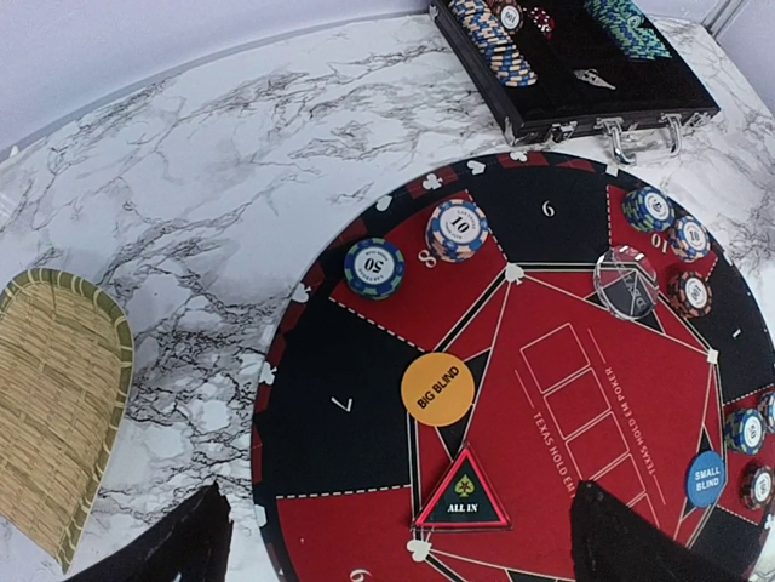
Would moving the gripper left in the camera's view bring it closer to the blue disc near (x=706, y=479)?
No.
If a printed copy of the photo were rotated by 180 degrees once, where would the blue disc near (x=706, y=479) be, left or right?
Left.
